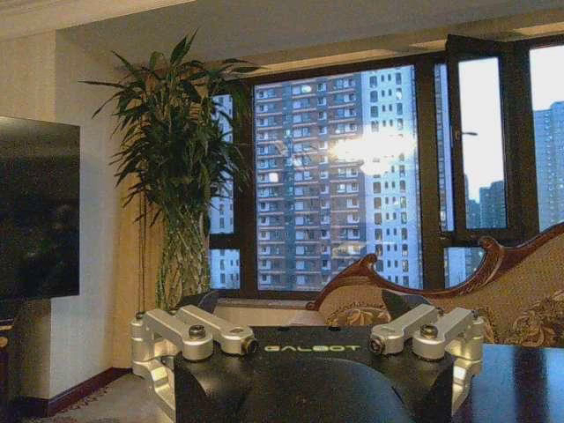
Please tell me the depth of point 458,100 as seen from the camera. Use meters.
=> 2.05
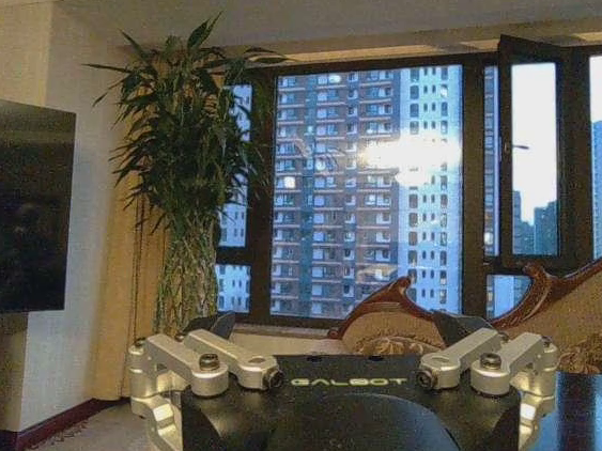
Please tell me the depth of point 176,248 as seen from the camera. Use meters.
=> 1.83
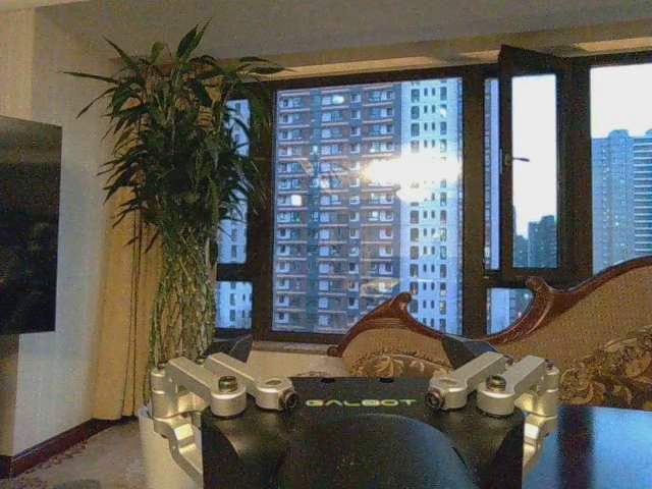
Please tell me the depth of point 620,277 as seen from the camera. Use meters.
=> 1.47
